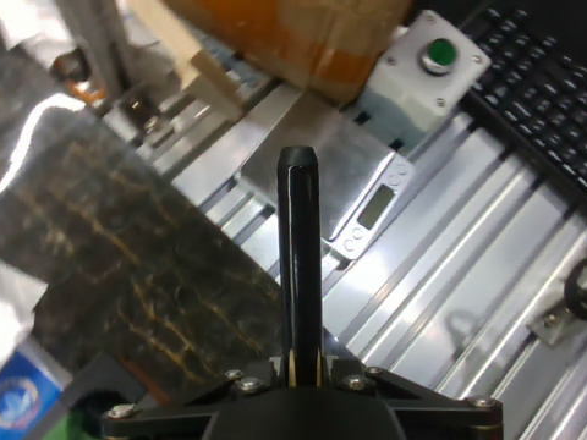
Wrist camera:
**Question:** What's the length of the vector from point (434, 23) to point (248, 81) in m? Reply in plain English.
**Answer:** ~0.166 m

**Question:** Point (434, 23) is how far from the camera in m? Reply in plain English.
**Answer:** Around 0.441 m.

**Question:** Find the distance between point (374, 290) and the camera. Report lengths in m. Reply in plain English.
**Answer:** About 0.462 m from the camera.

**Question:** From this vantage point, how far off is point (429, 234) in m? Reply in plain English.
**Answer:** Looks like 0.481 m.

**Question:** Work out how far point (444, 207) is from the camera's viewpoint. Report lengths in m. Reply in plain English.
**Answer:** About 0.489 m from the camera.

